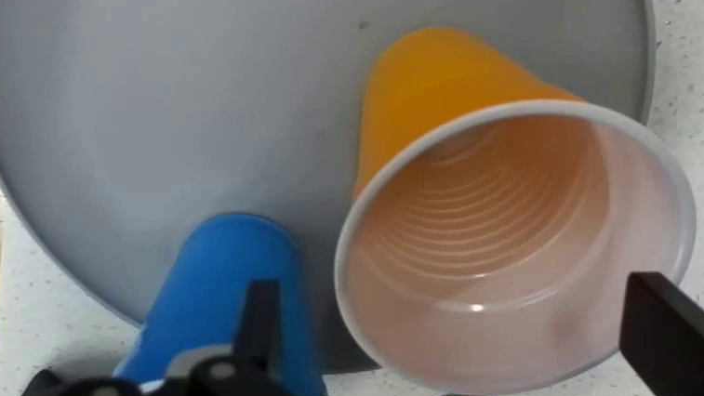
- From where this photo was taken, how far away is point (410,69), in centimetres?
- 22.0 cm
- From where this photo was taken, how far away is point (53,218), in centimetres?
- 30.2 cm
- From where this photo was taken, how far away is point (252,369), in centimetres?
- 11.7 cm
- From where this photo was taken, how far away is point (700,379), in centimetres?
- 13.2 cm
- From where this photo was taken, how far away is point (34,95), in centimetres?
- 27.7 cm
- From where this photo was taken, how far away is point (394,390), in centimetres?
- 36.4 cm
